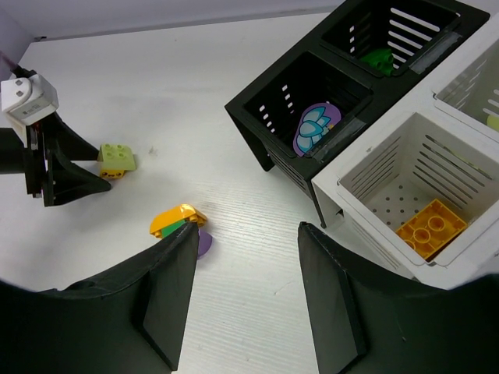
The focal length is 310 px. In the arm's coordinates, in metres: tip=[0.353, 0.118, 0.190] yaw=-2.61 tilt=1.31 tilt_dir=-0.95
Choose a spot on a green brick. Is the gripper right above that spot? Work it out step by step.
Green brick: at (378, 58)
Spot straight below the gripper: (306, 283)
Offset right in the image: about 0.101 m
Offset up in the image: about 0.209 m
Image right, in the arm's axes = (cos(yaw), sin(yaw)) = (cos(-2.61), sin(-2.61)) = (-0.862, -0.507)
Image up, in the arm's axes = (-sin(yaw), cos(yaw)) = (0.507, -0.862)
Move = offset right * image right + offset up * image up = 0.101 * (-0.862, -0.507) + 0.209 * (0.507, -0.862) = (0.019, -0.231) m
Goal = tip + move = (0.353, 0.118) + (0.019, -0.231) = (0.372, -0.113) m
Length of the move = sqrt(0.019^2 + (-0.231)^2) = 0.232 m
Lined up (within 0.02 m)? 0.232 >= 0.02, so no
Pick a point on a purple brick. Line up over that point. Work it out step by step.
Purple brick: at (316, 127)
Spot straight below the gripper: (306, 283)
Offset right in the image: about 0.031 m
Offset up in the image: about 0.129 m
Image right, in the arm's axes = (cos(yaw), sin(yaw)) = (cos(-2.61), sin(-2.61)) = (-0.862, -0.507)
Image up, in the arm's axes = (-sin(yaw), cos(yaw)) = (0.507, -0.862)
Move = offset right * image right + offset up * image up = 0.031 * (-0.862, -0.507) + 0.129 * (0.507, -0.862) = (0.039, -0.127) m
Goal = tip + move = (0.353, 0.118) + (0.039, -0.127) = (0.392, -0.009) m
Length of the move = sqrt(0.039^2 + (-0.127)^2) = 0.133 m
Lined up before moving (within 0.02 m)? 0.133 >= 0.02, so no
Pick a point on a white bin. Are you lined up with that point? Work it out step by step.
White bin: at (366, 148)
Spot straight below the gripper: (306, 283)
Offset right in the image: about 0.067 m
Offset up in the image: about 0.070 m
Image right, in the arm's axes = (cos(yaw), sin(yaw)) = (cos(-2.61), sin(-2.61)) = (-0.862, -0.507)
Image up, in the arm's axes = (-sin(yaw), cos(yaw)) = (0.507, -0.862)
Move = offset right * image right + offset up * image up = 0.067 * (-0.862, -0.507) + 0.070 * (0.507, -0.862) = (-0.022, -0.094) m
Goal = tip + move = (0.353, 0.118) + (-0.022, -0.094) = (0.331, 0.024) m
Length of the move = sqrt((-0.022)^2 + (-0.094)^2) = 0.097 m
Lined up (within 0.02 m)? 0.097 >= 0.02, so no
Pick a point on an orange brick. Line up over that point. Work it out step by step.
Orange brick: at (429, 227)
Spot straight below the gripper: (306, 283)
Offset right in the image: about 0.113 m
Offset up in the image: about 0.034 m
Image right, in the arm's axes = (cos(yaw), sin(yaw)) = (cos(-2.61), sin(-2.61)) = (-0.862, -0.507)
Image up, in the arm's axes = (-sin(yaw), cos(yaw)) = (0.507, -0.862)
Move = offset right * image right + offset up * image up = 0.113 * (-0.862, -0.507) + 0.034 * (0.507, -0.862) = (-0.080, -0.087) m
Goal = tip + move = (0.353, 0.118) + (-0.080, -0.087) = (0.273, 0.031) m
Length of the move = sqrt((-0.080)^2 + (-0.087)^2) = 0.118 m
Lined up before moving (within 0.02 m)? 0.118 >= 0.02, so no
